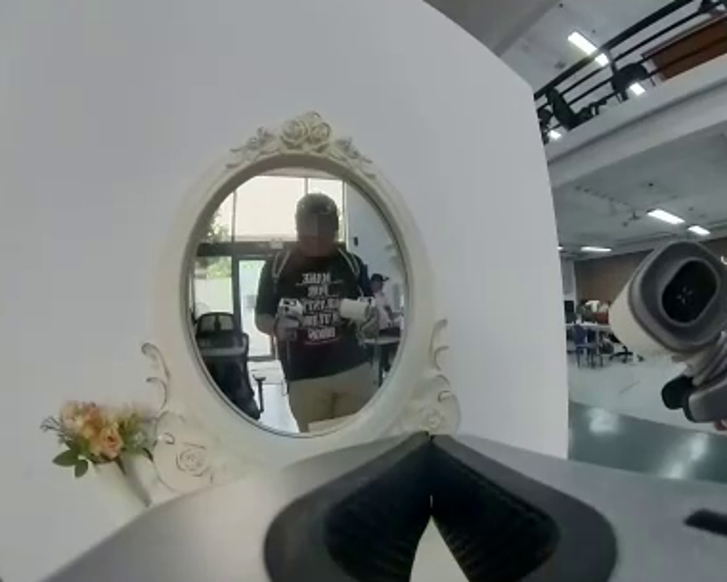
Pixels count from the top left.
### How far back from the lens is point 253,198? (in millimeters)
Approximately 555 mm

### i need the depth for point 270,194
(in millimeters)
Approximately 565 mm

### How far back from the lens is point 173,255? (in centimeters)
Approximately 49.2 cm

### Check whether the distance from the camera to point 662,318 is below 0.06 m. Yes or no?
No

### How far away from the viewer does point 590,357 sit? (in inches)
Approximately 167.2 in

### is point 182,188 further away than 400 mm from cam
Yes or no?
Yes

